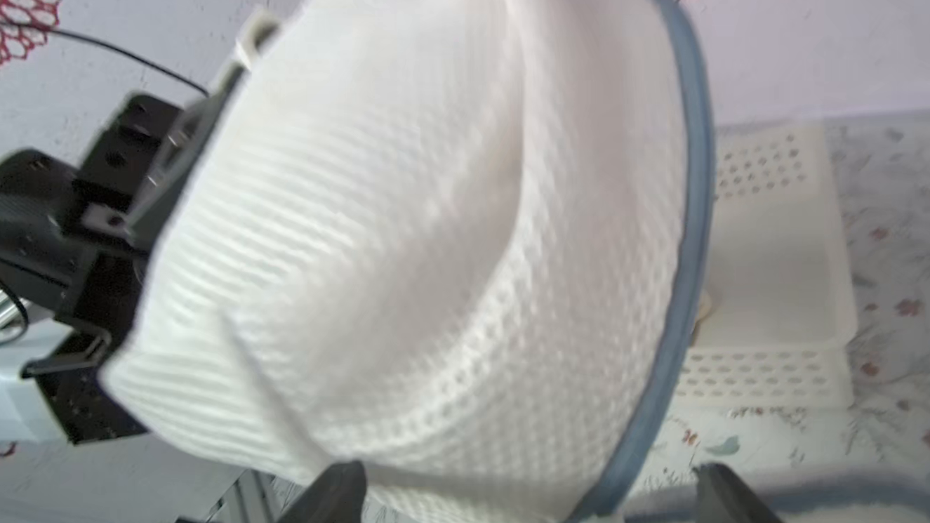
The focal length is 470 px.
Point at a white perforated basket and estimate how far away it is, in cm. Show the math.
Pixel: (796, 234)
Opposite edges: (763, 406), (779, 125)
Apparent span = √((779 − 763)² + (406 − 125)²) = 281 px
Actual span ≈ 26.3 cm
Depth = focal length × actual span ÷ apparent span = 470 × 26.3 ÷ 281 = 44.0 cm
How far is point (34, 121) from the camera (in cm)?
55.3
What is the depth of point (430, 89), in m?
0.09
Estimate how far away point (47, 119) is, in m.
0.56
